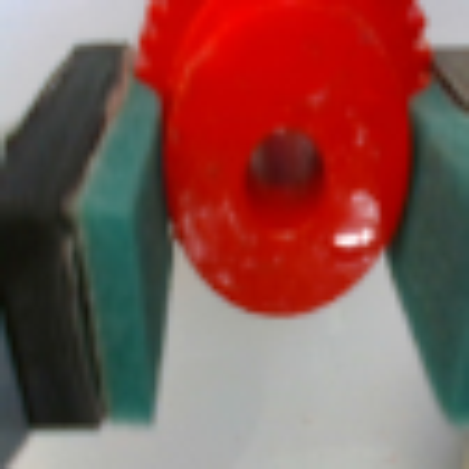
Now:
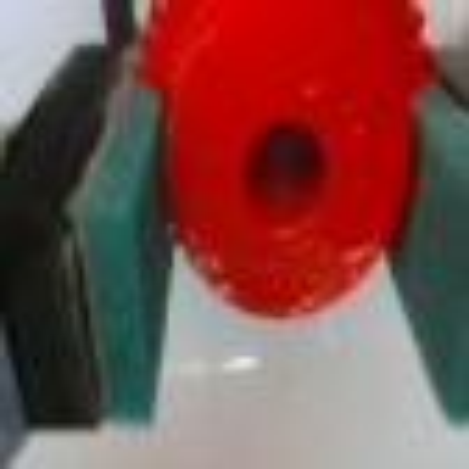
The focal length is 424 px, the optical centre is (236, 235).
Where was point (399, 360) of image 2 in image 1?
[420, 391]
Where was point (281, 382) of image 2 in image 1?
[303, 421]
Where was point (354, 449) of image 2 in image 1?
out of view
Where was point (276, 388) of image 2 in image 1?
[297, 427]
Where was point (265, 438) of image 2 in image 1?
out of view
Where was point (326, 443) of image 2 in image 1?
out of view
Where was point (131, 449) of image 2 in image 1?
out of view
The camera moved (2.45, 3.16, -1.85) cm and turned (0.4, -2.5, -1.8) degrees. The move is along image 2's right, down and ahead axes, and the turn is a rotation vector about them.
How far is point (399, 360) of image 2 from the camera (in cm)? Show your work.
In image 1: (420, 391)
Lens distortion: too large to triangulate
Estimated depth ~ 32.5 cm
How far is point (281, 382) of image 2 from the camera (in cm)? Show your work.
In image 1: (303, 421)
Lens distortion: too large to triangulate
Estimated depth ~ 32.5 cm
